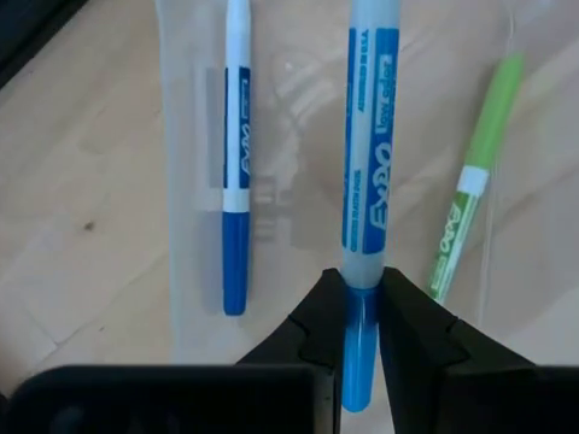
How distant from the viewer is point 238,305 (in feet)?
0.587

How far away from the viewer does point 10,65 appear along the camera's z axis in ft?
0.593

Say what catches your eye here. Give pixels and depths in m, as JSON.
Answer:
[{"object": "green marker", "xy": [474, 194], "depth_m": 0.159}, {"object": "blue-capped white marker", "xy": [235, 158], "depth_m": 0.169}, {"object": "light blue marker", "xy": [366, 194], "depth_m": 0.087}]

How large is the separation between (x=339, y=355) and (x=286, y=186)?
0.115 meters

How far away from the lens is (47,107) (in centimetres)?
18.5

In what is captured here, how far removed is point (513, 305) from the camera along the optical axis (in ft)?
0.583

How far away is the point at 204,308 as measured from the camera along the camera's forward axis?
19.3cm

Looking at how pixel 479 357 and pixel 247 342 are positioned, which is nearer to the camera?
pixel 479 357

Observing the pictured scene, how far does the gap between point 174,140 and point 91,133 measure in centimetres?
3.8

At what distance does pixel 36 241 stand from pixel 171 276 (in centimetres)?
6.6

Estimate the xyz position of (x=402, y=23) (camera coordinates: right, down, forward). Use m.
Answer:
(0.048, -0.083, 0.163)

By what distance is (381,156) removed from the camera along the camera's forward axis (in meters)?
0.084

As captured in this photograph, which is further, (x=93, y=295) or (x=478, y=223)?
(x=93, y=295)

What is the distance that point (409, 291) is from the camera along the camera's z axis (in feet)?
0.287

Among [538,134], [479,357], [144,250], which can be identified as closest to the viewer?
[479,357]

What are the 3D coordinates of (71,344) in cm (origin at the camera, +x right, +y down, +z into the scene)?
(-10.8, 6.3, 20.3)

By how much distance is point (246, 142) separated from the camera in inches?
6.67
